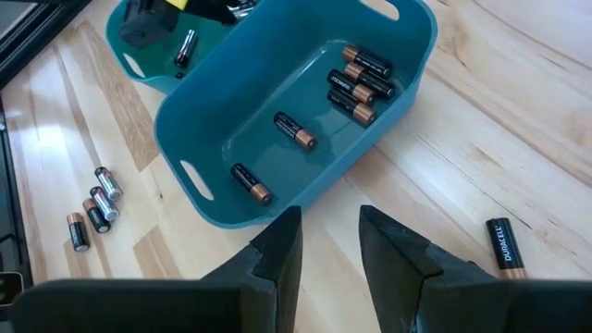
**Is it the silver battery @ x=109, y=211 or the dark Duracell battery @ x=284, y=121 that's closer to the gripper fingers?
A) the silver battery
B) the dark Duracell battery**
B

